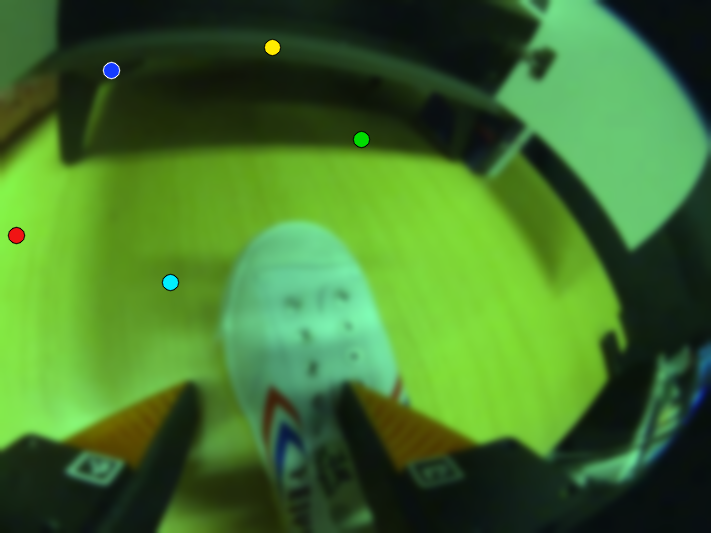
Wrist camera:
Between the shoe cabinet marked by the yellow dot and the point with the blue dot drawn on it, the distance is 5.6 inches.
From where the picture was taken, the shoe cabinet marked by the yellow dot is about 7.2 inches away.
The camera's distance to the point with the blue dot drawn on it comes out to 5.8 inches.
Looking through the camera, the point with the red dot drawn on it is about 5.1 inches away.
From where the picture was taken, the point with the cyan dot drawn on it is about 6.9 inches away.
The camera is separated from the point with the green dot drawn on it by 14.1 inches.
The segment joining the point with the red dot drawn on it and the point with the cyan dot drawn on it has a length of 6.0 inches.
